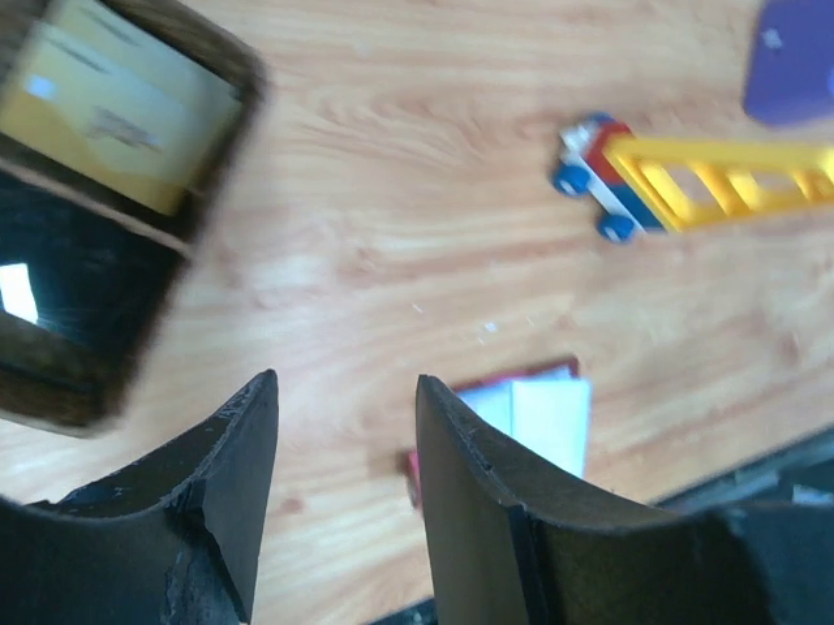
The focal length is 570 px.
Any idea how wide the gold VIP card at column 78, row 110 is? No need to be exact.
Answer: Roughly 54 mm.
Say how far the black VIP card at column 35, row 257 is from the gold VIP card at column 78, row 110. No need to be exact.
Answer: My estimate is 73 mm.
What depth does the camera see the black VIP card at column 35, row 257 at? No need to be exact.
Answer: Its depth is about 268 mm.
